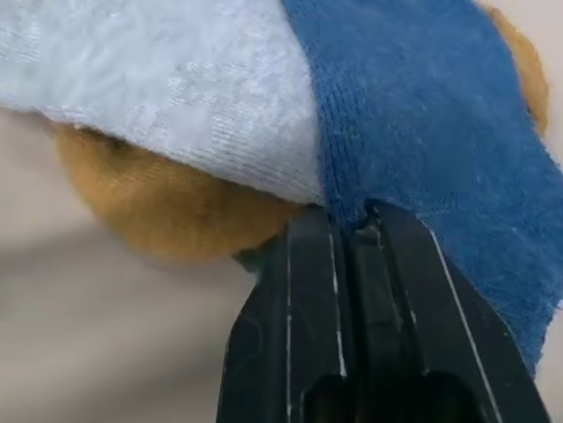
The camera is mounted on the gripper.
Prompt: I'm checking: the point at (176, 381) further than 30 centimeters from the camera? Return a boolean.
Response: False

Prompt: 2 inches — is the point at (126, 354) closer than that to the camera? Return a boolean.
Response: False

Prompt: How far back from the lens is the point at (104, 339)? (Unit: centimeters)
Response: 11.6 centimeters

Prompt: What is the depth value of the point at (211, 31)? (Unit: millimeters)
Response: 119 millimeters

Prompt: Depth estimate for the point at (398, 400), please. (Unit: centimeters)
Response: 6.1 centimeters

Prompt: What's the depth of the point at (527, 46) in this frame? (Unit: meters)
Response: 0.187 meters

